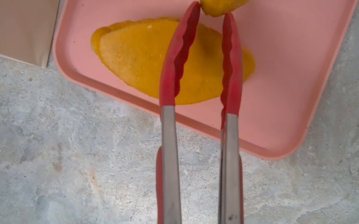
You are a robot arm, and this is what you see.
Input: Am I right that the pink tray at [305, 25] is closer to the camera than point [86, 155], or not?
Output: yes
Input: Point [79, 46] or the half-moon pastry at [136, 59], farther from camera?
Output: point [79, 46]
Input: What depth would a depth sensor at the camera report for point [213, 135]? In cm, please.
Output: 21.5 centimetres
